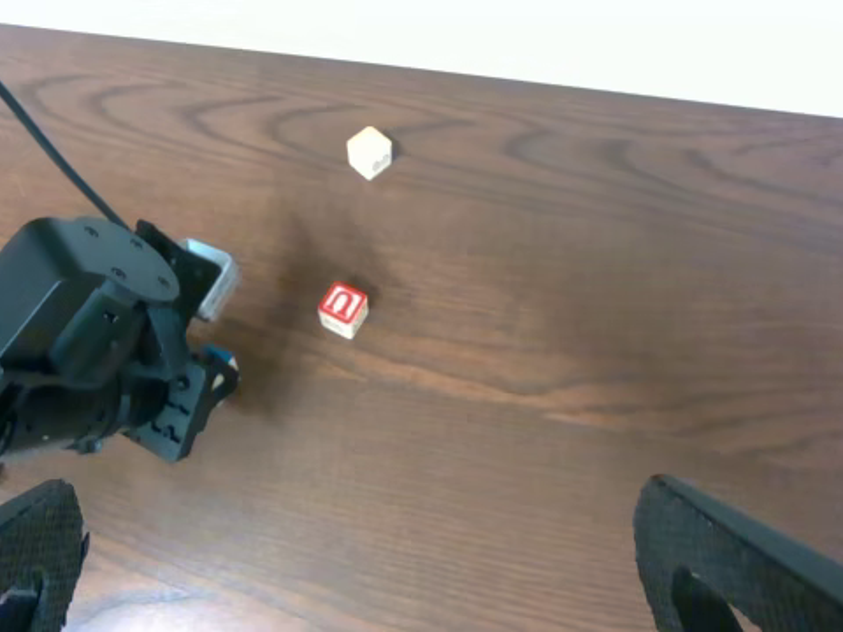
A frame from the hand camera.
[request] How far is the block at pixel <345, 306> from me, looking through this camera? Give it in cm.
[reply] about 45.7 centimetres
[request] Sideways, where's the block at pixel <345, 306> compared to the fingertips? Give it in cm.
[reply] left 0.6 centimetres
